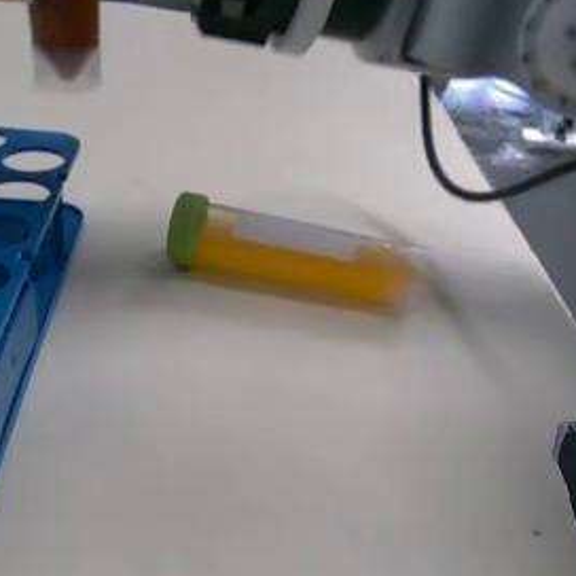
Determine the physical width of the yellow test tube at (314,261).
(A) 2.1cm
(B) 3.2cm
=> B
